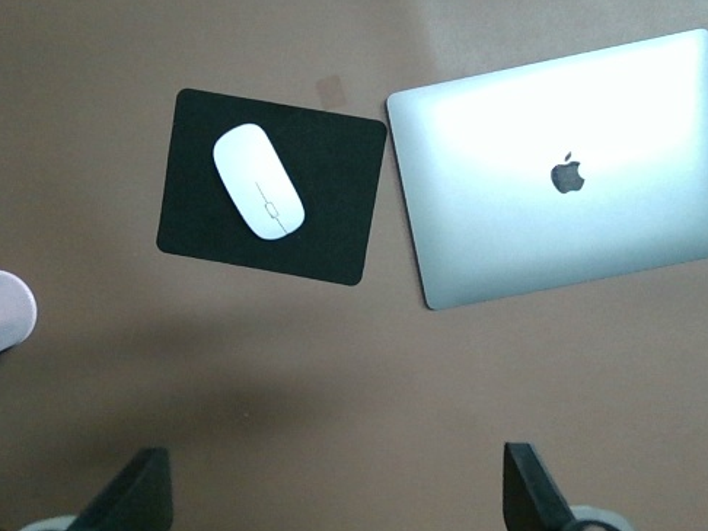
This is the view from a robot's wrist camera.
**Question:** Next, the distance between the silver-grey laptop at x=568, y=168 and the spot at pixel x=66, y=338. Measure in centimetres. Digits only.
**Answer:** 52.6

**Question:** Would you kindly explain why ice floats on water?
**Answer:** Ice floats because it is less dense than liquid water.

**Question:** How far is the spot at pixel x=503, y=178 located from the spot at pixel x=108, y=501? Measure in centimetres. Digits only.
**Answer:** 46.3

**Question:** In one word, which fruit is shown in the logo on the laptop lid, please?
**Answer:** Apple

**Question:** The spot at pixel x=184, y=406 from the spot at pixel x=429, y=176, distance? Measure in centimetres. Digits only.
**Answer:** 33.9

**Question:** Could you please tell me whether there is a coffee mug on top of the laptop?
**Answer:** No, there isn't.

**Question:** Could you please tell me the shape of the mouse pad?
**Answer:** Rectangle with rounded corners

